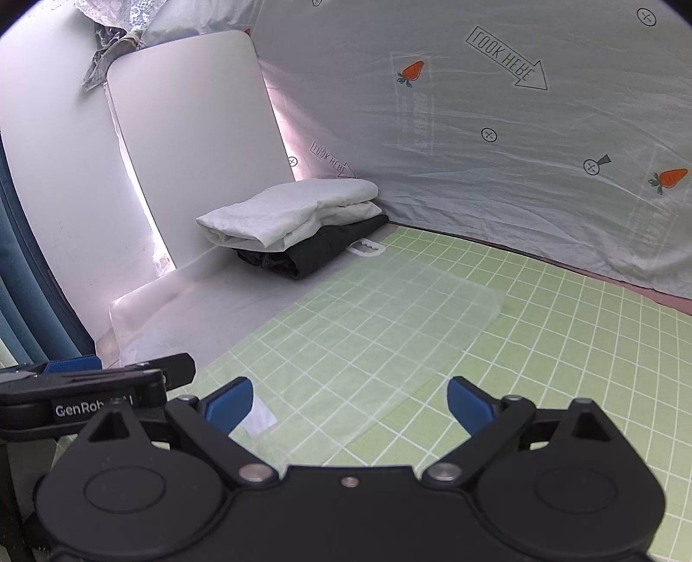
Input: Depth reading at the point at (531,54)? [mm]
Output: 316 millimetres
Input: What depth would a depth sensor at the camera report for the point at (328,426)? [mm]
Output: 328 millimetres
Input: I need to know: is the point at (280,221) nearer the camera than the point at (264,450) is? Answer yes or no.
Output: no
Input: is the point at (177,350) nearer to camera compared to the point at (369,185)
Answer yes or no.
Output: yes
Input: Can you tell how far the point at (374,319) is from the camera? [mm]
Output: 463 millimetres
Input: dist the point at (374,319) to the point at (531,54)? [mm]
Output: 479 millimetres
